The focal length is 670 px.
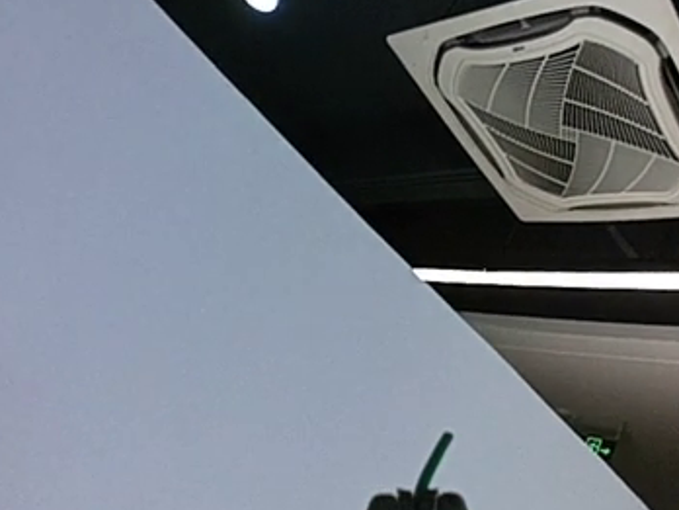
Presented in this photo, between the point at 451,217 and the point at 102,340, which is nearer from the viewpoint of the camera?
the point at 102,340

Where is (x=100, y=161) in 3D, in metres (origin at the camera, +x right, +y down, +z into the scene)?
(-0.147, -0.054, 0.388)

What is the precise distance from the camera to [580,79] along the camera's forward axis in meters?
1.740

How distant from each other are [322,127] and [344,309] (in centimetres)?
349.7

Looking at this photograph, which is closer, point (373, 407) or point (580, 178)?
point (373, 407)

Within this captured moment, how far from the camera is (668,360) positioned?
2723mm

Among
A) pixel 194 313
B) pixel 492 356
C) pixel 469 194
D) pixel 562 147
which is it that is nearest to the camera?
pixel 194 313

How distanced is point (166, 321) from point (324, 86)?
337.1cm

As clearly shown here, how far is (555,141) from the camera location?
2.007 metres

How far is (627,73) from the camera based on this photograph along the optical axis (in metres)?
1.632

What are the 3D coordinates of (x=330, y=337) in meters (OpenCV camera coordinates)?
(-0.007, 0.062, 0.500)

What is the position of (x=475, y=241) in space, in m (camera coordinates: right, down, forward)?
(0.690, -0.067, 3.344)

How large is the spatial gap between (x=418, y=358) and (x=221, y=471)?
0.196m

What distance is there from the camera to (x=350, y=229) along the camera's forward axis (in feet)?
1.658

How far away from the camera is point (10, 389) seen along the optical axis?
0.357m

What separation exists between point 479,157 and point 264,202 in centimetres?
191.0

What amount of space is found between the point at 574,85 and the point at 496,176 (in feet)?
1.947

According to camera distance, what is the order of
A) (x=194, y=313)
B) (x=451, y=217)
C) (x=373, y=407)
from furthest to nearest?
(x=451, y=217)
(x=373, y=407)
(x=194, y=313)

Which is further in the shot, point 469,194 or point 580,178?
point 469,194

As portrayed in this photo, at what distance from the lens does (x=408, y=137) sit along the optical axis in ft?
11.528

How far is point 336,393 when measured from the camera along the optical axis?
0.504 m

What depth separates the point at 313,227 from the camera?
48.6cm

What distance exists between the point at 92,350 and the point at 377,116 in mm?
3361
